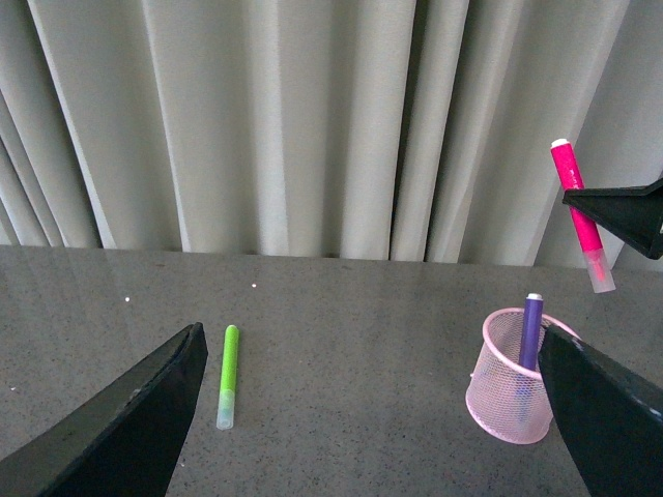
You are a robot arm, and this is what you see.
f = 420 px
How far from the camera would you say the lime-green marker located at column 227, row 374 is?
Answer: 431 millimeters.
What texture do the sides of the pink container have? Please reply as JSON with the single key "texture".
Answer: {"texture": "mesh"}
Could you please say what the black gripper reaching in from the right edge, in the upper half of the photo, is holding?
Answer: A pink marker
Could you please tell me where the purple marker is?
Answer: The purple marker is in the pink cup.
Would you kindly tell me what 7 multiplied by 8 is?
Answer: 7 multiplied by 8 is 56.
